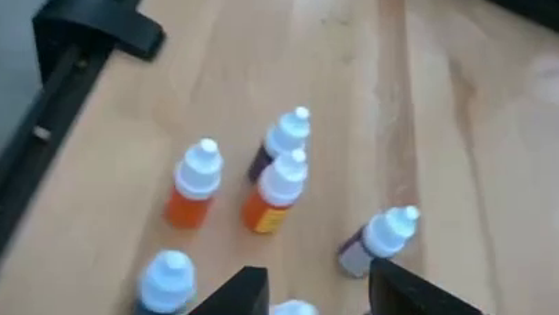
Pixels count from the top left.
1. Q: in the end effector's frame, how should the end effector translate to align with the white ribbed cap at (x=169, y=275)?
4 centimeters left; 2 centimeters down.
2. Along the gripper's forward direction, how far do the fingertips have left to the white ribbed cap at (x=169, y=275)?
3 centimeters.
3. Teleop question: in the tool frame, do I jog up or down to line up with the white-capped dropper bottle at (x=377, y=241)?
Down.
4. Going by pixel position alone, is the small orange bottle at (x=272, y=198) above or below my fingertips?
Above.
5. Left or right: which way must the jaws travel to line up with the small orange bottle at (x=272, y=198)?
Left.
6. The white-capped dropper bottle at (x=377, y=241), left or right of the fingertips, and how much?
3 centimeters right.
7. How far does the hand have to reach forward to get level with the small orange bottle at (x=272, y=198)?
8 centimeters.
